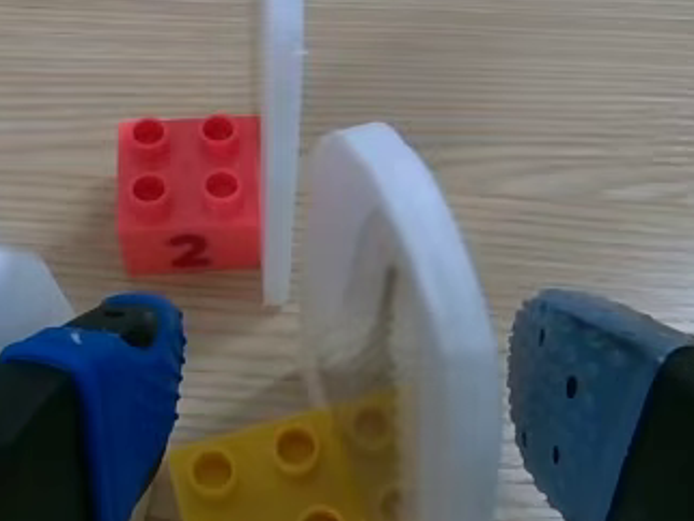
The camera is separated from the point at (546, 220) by 21.6 cm.
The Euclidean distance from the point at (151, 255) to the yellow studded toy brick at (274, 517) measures 7.1 cm.
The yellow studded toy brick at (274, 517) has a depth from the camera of 14.6 cm.
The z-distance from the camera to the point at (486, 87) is 23.8 cm.
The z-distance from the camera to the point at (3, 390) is 9.8 cm.
